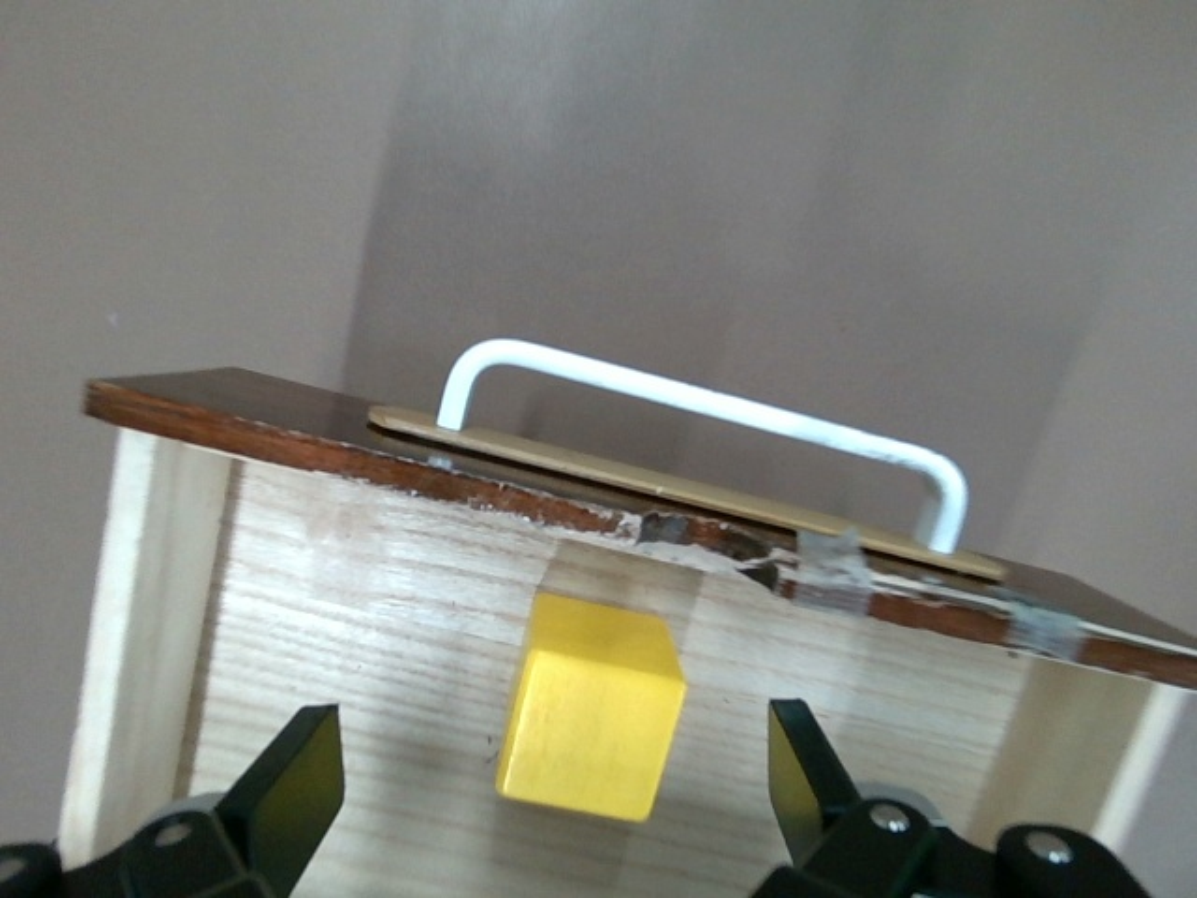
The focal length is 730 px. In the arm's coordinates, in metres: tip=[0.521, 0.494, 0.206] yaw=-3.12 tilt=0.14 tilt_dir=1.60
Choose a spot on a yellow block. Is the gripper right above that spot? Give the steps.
Yellow block: at (601, 691)
Going straight down, the gripper lands at: (569, 556)
Gap right in the picture ≈ 0.011 m
Gap up in the picture ≈ -0.022 m
Picture right, in the arm's axes = (cos(yaw), sin(yaw)) = (cos(-3.12), sin(-3.12)) = (-1.000, -0.022)
Picture up, in the arm's axes = (-sin(yaw), cos(yaw)) = (0.022, -1.000)
Move = gap right × picture right + gap up × picture up = 0.011 × (-1.000, -0.022) + (-0.022) × (0.022, -1.000) = (-0.011, 0.022) m
New position = tip + move = (0.521, 0.494) + (-0.011, 0.022) = (0.510, 0.516) m
Distance to move = √((-0.011)² + 0.022²) = 0.025 m
Lined up (within 0.02 m)? 0.025 ≥ 0.02, so no
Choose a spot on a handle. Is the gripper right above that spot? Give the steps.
Handle: at (941, 522)
Going straight down, the gripper lands at: (569, 556)
Gap right in the picture ≈ 0.117 m
Gap up in the picture ≈ 0.020 m
Picture right, in the arm's axes = (cos(yaw), sin(yaw)) = (cos(-3.12), sin(-3.12)) = (-1.000, -0.022)
Picture up, in the arm's axes = (-sin(yaw), cos(yaw)) = (0.022, -1.000)
Move = gap right × picture right + gap up × picture up = 0.117 × (-1.000, -0.022) + 0.020 × (0.022, -1.000) = (-0.117, -0.023) m
New position = tip + move = (0.521, 0.494) + (-0.117, -0.023) = (0.404, 0.471) m
Distance to move = √((-0.117)² + (-0.023)²) = 0.119 m
Lined up (within 0.02 m)? 0.119 ≥ 0.02, so no
